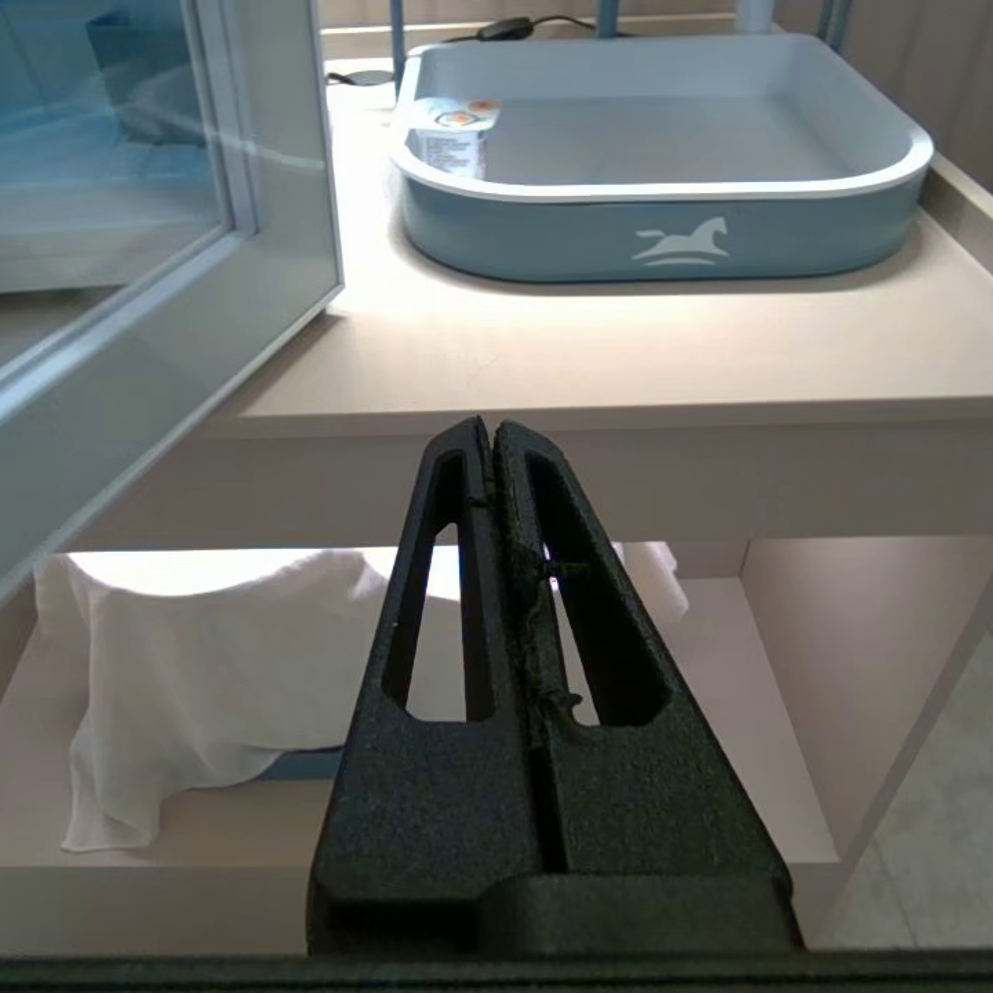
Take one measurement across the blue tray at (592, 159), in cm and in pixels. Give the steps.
True span ≈ 32.6 cm
Opposite edges: (396, 165), (933, 150)
Span in pixels = sqrt((933 - 396)^2 + (165 - 150)^2) = 537 px
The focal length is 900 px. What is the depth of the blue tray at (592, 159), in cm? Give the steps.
Depth = focal length * true span / span in pixels = 900 * 32.6 / 537 = 54.6 cm
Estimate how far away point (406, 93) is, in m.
0.69
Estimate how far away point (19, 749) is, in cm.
89.3
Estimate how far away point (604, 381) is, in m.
0.47
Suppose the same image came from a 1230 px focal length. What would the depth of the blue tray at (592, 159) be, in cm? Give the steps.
Depth = focal length * true span / span in pixels = 1230 * 32.6 / 537 = 74.7 cm
